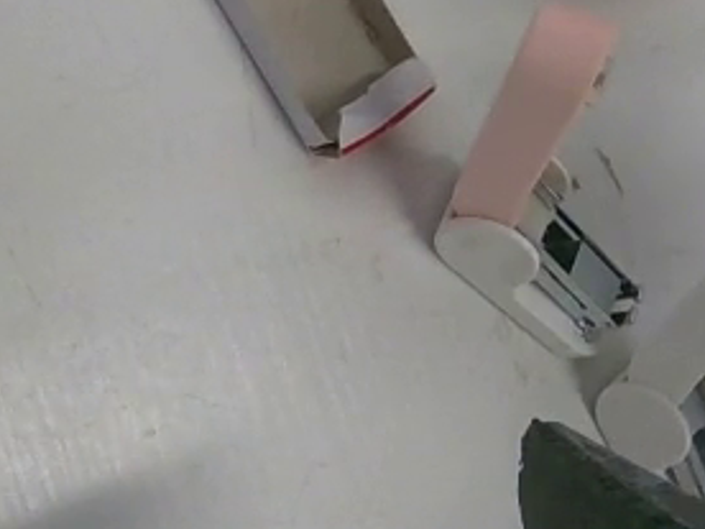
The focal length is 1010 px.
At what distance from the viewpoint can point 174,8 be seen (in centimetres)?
22.6

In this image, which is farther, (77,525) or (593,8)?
(593,8)

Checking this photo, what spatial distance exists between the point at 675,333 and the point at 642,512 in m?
0.148

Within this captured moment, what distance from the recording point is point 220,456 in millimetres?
211

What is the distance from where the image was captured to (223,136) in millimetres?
227

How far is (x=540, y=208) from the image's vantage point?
256 mm

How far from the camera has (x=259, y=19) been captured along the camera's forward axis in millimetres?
238

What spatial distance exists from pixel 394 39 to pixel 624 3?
103mm

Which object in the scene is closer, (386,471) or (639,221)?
(386,471)

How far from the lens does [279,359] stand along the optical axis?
0.224 metres

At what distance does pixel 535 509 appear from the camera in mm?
145

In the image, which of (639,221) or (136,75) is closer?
(136,75)

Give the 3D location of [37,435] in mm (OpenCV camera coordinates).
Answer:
(-61, 33, 187)

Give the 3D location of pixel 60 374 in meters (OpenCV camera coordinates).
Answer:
(-0.058, 0.022, 0.192)

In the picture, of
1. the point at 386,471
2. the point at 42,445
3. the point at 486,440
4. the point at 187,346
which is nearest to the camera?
the point at 42,445

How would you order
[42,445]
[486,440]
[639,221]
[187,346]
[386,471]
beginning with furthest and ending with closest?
1. [639,221]
2. [486,440]
3. [386,471]
4. [187,346]
5. [42,445]

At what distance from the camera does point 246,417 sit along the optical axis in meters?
0.216

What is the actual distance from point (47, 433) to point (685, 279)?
20.6cm

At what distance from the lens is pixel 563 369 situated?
278mm

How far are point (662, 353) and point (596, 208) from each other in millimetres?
59

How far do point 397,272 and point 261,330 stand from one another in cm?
4.3

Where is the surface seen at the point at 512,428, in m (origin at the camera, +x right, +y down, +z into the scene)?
(0.040, 0.042, 0.262)

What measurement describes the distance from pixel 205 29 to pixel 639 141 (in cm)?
14.8
